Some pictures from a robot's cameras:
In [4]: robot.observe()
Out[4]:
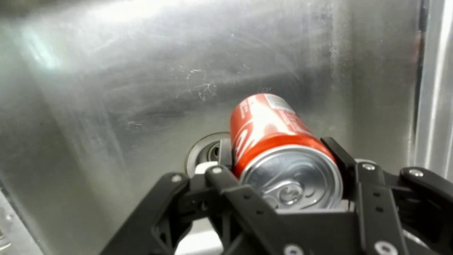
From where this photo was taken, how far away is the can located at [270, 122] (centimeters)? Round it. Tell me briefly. Looks like 15 cm.
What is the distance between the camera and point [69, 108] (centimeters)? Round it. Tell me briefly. Depth: 32 cm.
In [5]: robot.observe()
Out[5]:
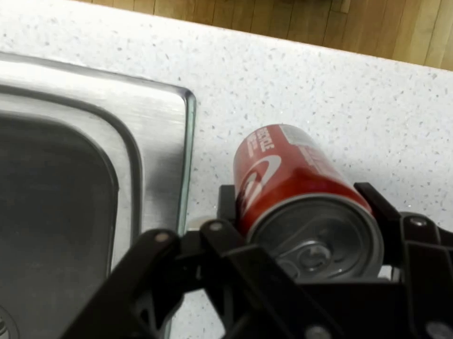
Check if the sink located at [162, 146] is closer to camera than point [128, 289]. No
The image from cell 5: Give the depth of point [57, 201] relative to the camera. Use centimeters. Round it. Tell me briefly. About 37 cm.
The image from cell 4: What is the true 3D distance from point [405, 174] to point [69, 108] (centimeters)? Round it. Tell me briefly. About 34 cm, straight-line.
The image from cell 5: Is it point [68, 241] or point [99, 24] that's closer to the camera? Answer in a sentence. I'd say point [99, 24].
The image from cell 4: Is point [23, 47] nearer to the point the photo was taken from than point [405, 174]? No
